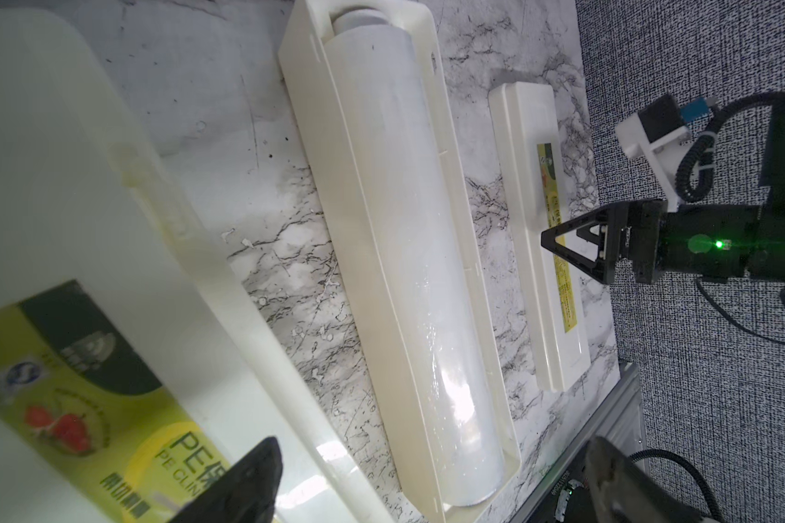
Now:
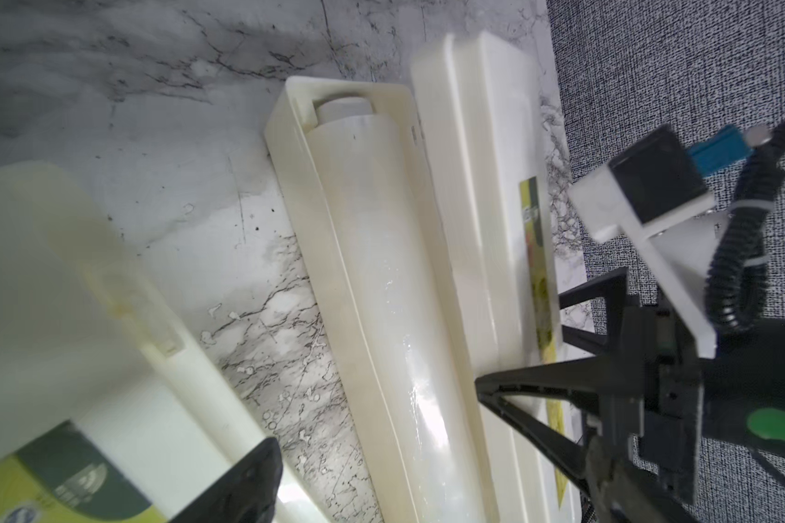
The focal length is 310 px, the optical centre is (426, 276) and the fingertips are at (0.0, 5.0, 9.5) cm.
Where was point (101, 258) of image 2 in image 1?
[111, 127]
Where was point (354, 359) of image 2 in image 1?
[370, 300]
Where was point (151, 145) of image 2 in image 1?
[163, 55]
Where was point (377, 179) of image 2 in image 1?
[396, 96]
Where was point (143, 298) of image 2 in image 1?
[152, 173]
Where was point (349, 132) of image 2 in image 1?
[367, 41]
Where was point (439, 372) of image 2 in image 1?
[458, 311]
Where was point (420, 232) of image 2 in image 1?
[439, 163]
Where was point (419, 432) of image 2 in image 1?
[436, 370]
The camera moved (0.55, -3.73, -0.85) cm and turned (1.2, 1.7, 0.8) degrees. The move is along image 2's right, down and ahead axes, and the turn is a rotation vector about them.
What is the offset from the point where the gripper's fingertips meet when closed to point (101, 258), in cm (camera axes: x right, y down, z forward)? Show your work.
Same point in image 1: (111, 127)
Lens distortion: small
Corrected for the turn = (111, 127) rotated by (-1.2, -1.7, -0.8) degrees = (93, 135)
Parallax in y = 135 − 258 = -123 px
Pixels from centre = 135 − 276 = -141 px
Depth = (focal length × move down − pixels from centre × move ahead) ÷ parallax = (310 × (-3.73) − (-141) × (-0.85)) ÷ (-123) = (-1156.3 − 119.85) ÷ (-123) = -1276.15 ÷ (-123) = 10.4 cm
Right of the camera = (x − centre x) × depth ÷ focal length = (101 − 426) × 10.4 ÷ 310 = -10.9 cm
Down from the camera = (y − centre y) × depth ÷ focal length = (258 − 276) × 10.4 ÷ 310 = -0.6 cm
From the fingertips = (right, down, depth) − fingertips = (-10.9, -0.6, 10.4) − (0.0, 5.0, 9.5) = (-10.9, -5.6, 0.9) cm
Between the fingers? no
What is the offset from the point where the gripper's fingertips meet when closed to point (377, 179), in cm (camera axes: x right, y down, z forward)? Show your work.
Same point in image 1: (396, 96)
Lens distortion: small
Corrected for the turn = (396, 96) rotated by (-1.2, -1.7, -0.8) degrees = (385, 104)
Parallax in y = 104 − 179 = -75 px
Pixels from centre = 104 − 276 = -172 px
Depth = (focal length × move down − pixels from centre × move ahead) ÷ parallax = (310 × (-3.73) − (-172) × (-0.85)) ÷ (-75) = (-1156.3 − 146.2) ÷ (-75) = -1302.5 ÷ (-75) = 17.4 cm
Right of the camera ≈ -2.8 cm
Down from the camera ≈ -5.2 cm
From the fingertips = (right, down, depth) − fingertips = (-2.8, -5.2, 17.4) − (0.0, 5.0, 9.5) = (-2.8, -10.2, 7.9) cm
Between the fingers? no
